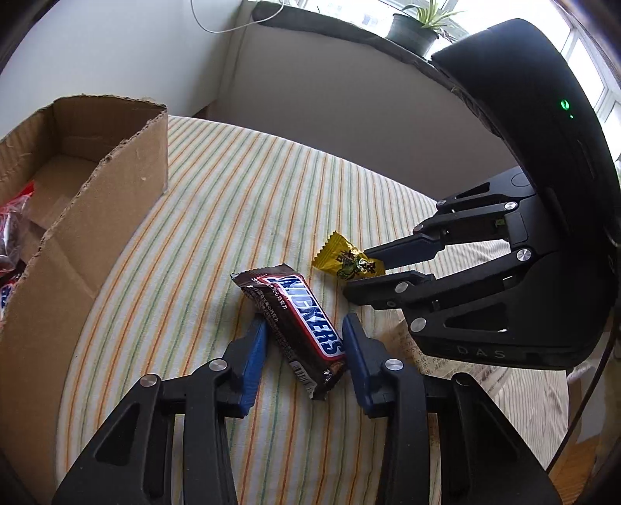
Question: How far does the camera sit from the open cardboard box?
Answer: Approx. 3.2 inches.

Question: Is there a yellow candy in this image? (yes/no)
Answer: Yes.

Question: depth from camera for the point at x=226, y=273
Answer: Approx. 5.1 inches.

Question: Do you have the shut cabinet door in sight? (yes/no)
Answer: No.

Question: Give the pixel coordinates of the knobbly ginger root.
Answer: No knobbly ginger root in view, so I can't say.

